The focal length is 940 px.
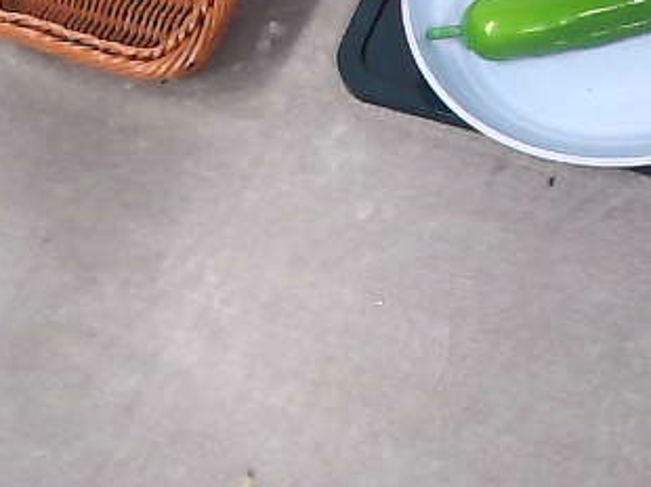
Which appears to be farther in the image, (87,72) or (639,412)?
(87,72)

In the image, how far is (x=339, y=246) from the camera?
1.514 ft

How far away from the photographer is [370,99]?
485 mm

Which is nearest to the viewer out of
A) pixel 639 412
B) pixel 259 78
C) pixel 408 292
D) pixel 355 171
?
pixel 639 412

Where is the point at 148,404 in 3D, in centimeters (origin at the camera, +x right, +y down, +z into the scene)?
(-8.7, 7.8, 45.3)

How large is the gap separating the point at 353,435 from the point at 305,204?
4.71 inches

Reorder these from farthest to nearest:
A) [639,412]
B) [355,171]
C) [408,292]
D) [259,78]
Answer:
[259,78]
[355,171]
[408,292]
[639,412]

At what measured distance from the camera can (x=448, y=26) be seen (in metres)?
0.47

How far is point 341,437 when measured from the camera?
42.5 centimetres

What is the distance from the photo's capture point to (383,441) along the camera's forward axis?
420mm

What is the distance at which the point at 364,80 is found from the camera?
48.8cm

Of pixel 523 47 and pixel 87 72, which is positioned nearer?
pixel 523 47

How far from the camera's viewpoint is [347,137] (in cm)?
48.3

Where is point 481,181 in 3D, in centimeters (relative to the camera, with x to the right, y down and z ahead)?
(7.2, -2.8, 45.7)

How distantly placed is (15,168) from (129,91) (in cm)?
7.7

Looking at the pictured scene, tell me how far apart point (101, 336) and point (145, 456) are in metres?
0.07

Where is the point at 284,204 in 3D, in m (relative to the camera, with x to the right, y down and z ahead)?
(-0.021, -0.019, 0.477)

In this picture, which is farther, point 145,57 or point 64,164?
point 64,164

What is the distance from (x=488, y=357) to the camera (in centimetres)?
42.4

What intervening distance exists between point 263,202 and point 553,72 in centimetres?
14.8

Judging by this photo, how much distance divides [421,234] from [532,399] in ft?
0.31

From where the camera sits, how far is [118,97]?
0.53 metres

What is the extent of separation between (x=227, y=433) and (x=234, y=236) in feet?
0.33
